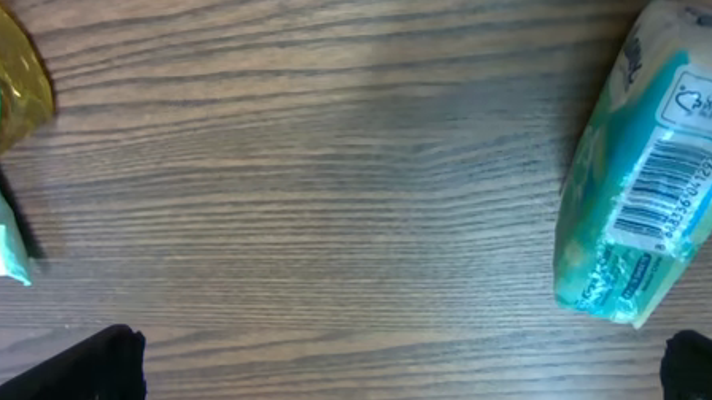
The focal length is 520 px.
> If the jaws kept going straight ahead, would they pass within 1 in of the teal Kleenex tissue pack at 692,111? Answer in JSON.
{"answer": false}
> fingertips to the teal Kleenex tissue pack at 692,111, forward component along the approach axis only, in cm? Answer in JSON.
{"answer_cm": 2.5}
